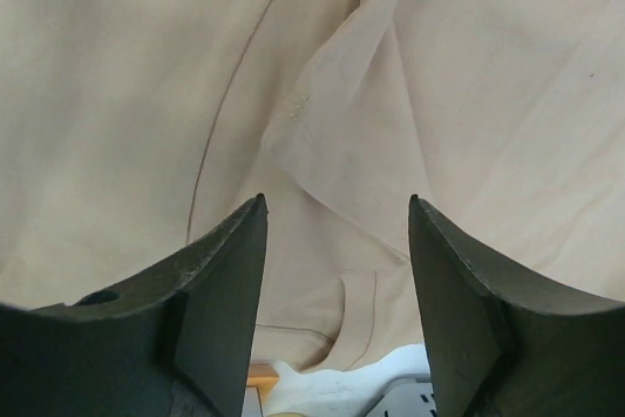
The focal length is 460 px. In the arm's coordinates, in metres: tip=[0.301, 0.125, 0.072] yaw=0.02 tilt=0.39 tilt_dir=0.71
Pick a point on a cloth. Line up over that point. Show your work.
Cloth: pixel (338, 42)
Where the gripper would land: (296, 125)
Offset right in the image ≈ 0.017 m
Offset up in the image ≈ 0.036 m
Image right, in the arm's axes = (cos(yaw), sin(yaw)) = (cos(0.02), sin(0.02)) = (1.000, 0.020)
Image up, in the arm's axes = (-sin(yaw), cos(yaw)) = (-0.020, 1.000)
Move = offset right × image right + offset up × image up = 0.017 × (1.000, 0.020) + 0.036 × (-0.020, 1.000) = (0.016, 0.036) m
New position = tip + move = (0.301, 0.125) + (0.016, 0.036) = (0.317, 0.161) m
Distance to move = √(0.016² + 0.036²) = 0.039 m
Lined up already (within 0.02 m)? 0.039 ≥ 0.02, so no
